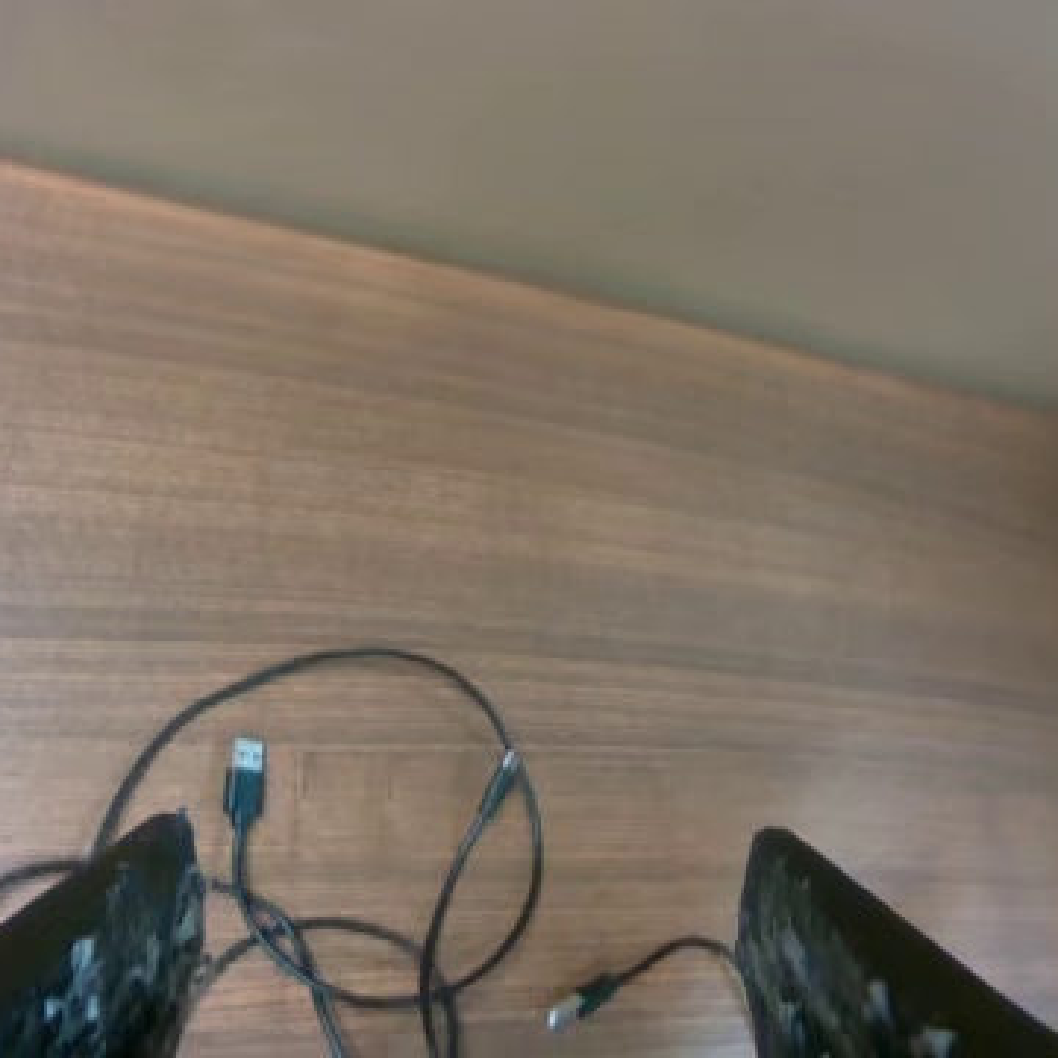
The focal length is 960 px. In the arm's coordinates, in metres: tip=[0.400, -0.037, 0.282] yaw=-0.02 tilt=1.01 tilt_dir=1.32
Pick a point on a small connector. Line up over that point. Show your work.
Small connector: pixel (242, 797)
Spot straight below the gripper: (191, 1010)
Error right in the picture ≈ 0.008 m
Error up in the picture ≈ 0.075 m
Picture right, in the arm's axes = (cos(yaw), sin(yaw)) = (cos(-0.02), sin(-0.02)) = (1.000, -0.020)
Picture up, in the arm's axes = (-sin(yaw), cos(yaw)) = (0.020, 1.000)
Move = error right * picture right + error up * picture up = 0.008 * (1.000, -0.020) + 0.075 * (0.020, 1.000) = (0.009, 0.075) m
Target = tip + move = (0.400, -0.037) + (0.009, 0.075) = (0.409, 0.038) m
Distance to move = sqrt(0.009^2 + 0.075^2) = 0.076 m
Lined up already (within 0.02 m)? 0.076 >= 0.02, so no
